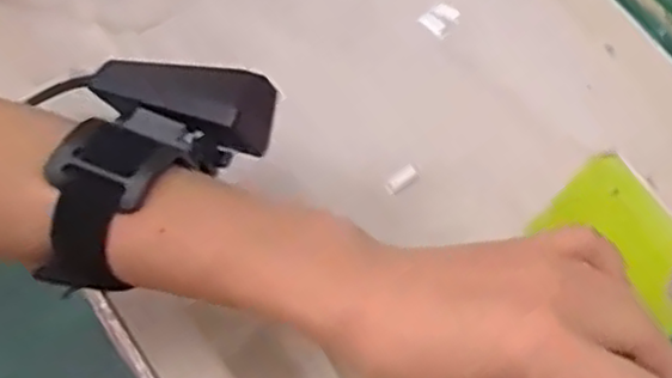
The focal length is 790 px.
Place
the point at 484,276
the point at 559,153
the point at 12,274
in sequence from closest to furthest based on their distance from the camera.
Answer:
the point at 484,276 → the point at 559,153 → the point at 12,274

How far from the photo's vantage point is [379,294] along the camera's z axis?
0.282 meters

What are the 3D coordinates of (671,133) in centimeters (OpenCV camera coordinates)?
(18.2, -3.0, 40.8)

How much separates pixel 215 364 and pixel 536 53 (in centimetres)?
23.9

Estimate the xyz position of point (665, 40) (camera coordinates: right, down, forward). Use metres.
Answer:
(0.190, -0.087, 0.433)

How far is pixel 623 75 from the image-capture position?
43.0 centimetres

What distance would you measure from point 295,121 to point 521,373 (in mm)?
237

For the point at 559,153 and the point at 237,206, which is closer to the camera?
the point at 237,206

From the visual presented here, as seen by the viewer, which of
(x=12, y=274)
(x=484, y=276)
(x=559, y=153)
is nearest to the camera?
(x=484, y=276)

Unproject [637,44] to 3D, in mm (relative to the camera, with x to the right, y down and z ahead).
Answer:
(175, -84, 437)

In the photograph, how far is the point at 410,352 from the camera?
0.888 ft

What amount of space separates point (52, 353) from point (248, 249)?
892 millimetres

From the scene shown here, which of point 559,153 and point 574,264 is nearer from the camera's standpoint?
point 574,264

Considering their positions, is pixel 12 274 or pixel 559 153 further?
pixel 12 274

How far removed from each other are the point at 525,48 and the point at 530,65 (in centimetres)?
1.1

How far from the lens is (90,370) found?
109.2 cm

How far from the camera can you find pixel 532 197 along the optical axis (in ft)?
1.349

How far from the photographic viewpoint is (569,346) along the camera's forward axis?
264 millimetres

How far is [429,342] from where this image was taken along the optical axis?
27.0cm

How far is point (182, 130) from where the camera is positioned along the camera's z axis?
0.330 metres

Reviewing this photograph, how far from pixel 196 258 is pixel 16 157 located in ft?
0.232

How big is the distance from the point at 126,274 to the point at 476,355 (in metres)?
0.128

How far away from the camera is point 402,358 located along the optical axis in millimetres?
271
